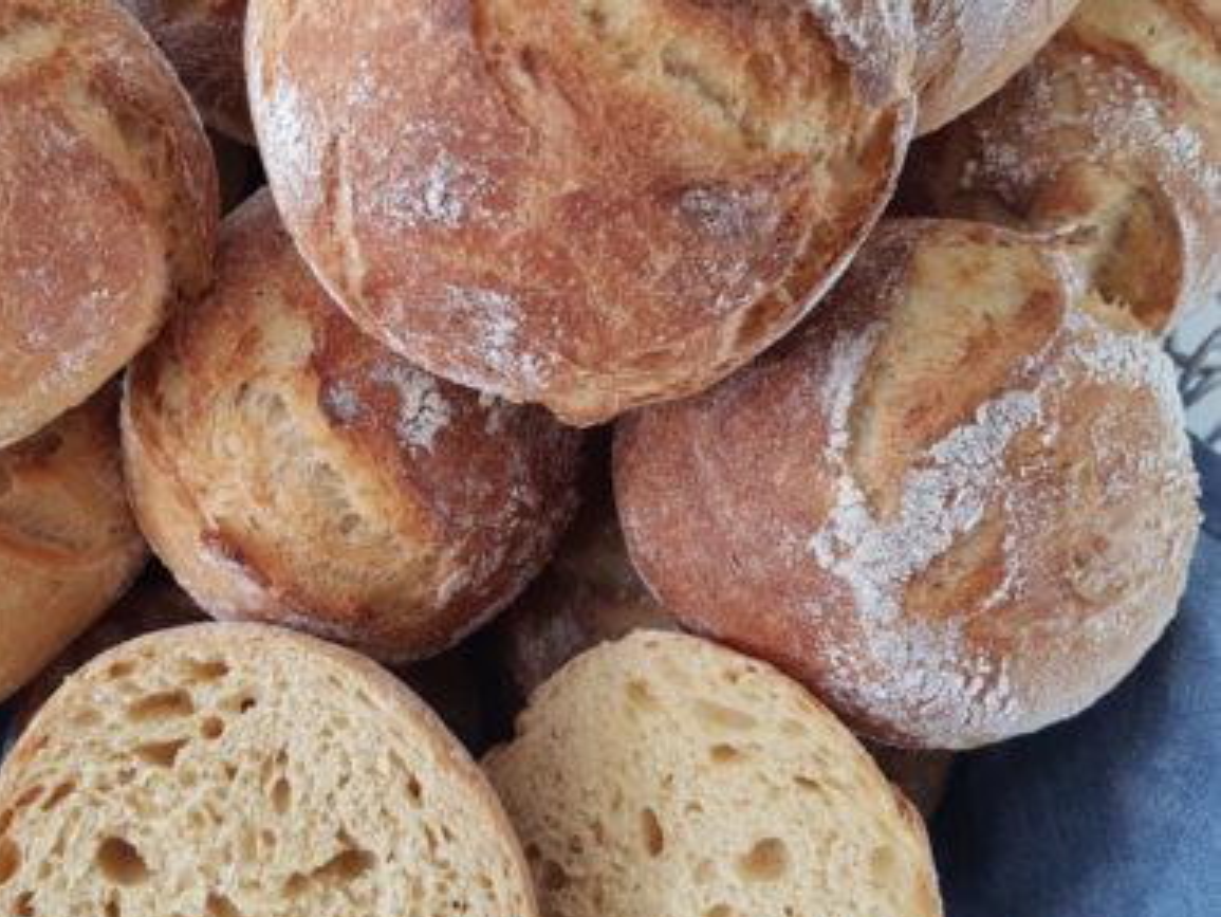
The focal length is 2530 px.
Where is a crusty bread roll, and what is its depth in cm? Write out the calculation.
Position in the image: (927, 496)
Edge pixels: (629, 540), (1187, 452)
Apparent size = sqrt((1187 - 629)^2 + (540 - 452)^2) = 565 px
Real size: about 9.2 cm
Depth = focal length * real size / apparent size = 2530 * 9.2 / 565 = 41.2 cm
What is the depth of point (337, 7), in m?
0.38
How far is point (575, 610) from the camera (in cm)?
48.1
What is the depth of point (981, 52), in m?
0.41
